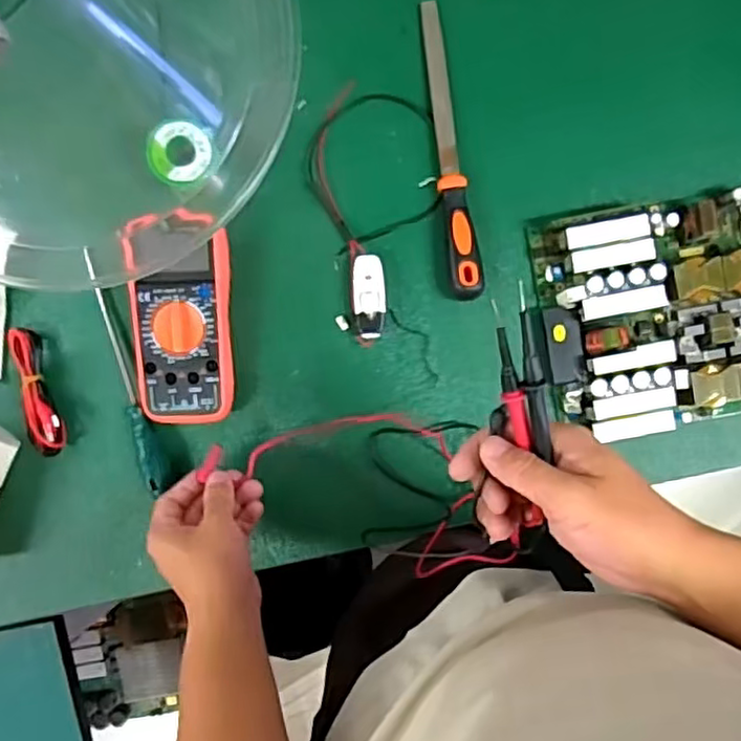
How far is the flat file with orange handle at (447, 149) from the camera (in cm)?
60.1
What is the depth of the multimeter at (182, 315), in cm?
59.9
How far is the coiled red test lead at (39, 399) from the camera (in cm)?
60.9
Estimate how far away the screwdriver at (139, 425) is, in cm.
61.1
